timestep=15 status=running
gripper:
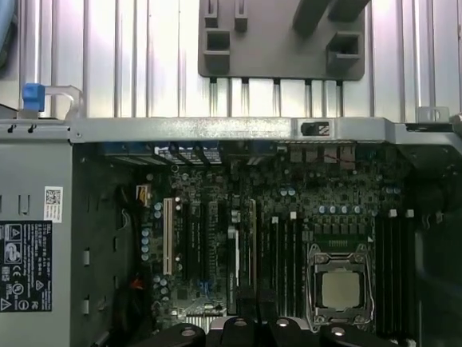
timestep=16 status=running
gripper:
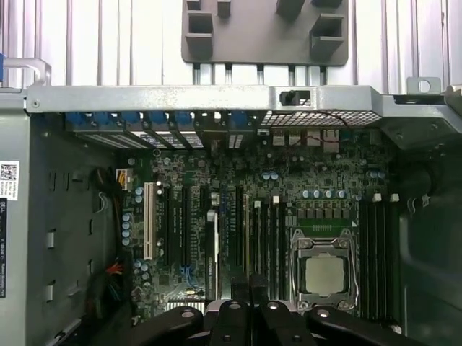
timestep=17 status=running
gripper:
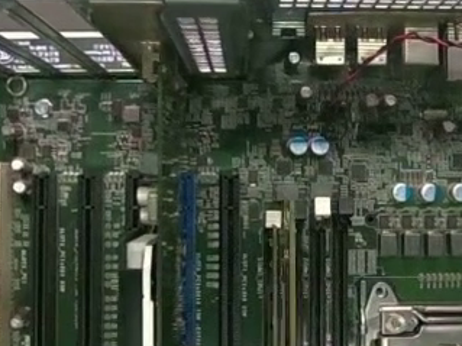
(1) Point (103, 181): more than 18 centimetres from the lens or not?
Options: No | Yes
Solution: Yes
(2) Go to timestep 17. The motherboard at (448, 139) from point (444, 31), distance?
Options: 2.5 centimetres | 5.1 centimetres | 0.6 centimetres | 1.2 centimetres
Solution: 5.1 centimetres
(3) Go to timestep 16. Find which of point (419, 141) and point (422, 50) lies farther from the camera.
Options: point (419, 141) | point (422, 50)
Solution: point (422, 50)
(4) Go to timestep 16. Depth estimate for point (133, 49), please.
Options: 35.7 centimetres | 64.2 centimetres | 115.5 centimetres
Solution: 35.7 centimetres
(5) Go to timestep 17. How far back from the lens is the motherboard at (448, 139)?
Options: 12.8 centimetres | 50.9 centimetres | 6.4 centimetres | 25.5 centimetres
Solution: 25.5 centimetres
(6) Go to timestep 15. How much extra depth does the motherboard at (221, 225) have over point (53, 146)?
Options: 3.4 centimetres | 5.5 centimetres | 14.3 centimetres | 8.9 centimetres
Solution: 14.3 centimetres
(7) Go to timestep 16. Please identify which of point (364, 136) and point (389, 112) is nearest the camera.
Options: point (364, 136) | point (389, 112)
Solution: point (389, 112)
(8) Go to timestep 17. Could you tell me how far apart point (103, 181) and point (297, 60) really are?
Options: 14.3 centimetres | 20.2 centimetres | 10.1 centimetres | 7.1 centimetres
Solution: 10.1 centimetres
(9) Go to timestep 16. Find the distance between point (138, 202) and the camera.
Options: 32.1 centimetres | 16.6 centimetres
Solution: 32.1 centimetres
